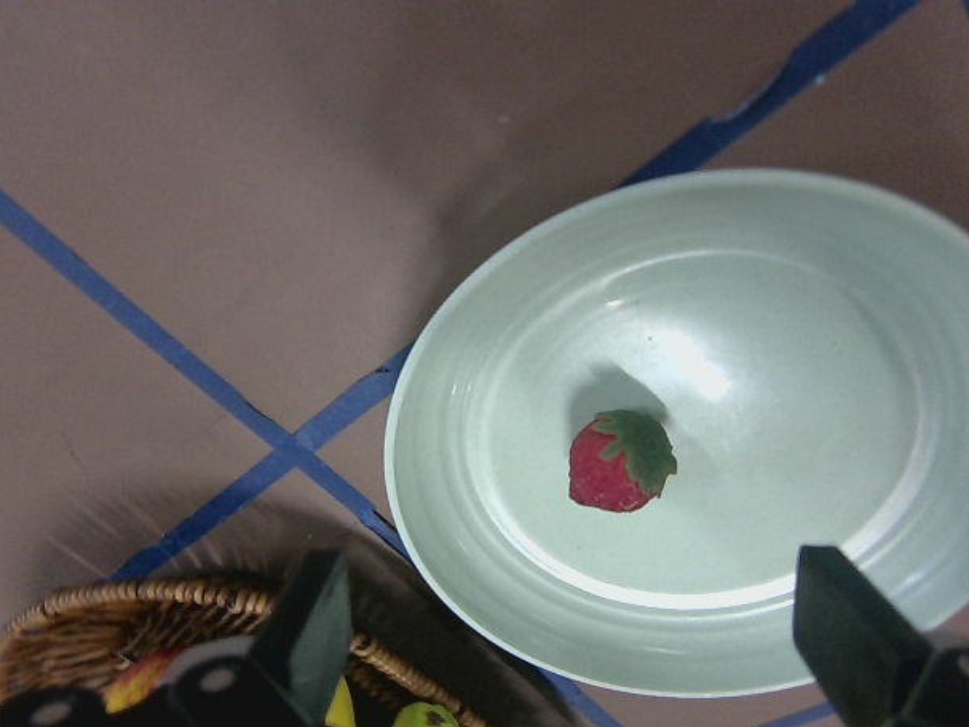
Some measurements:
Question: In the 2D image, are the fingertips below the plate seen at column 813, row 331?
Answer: Yes.

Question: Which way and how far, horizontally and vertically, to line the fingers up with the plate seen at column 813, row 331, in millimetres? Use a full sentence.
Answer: You point straight at the plate after moving 73 millimetres right and 40 millimetres up.

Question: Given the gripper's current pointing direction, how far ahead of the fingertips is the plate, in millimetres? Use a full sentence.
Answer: Looking down the gripper's axis, the fingertips are behind the plate by 68 millimetres.

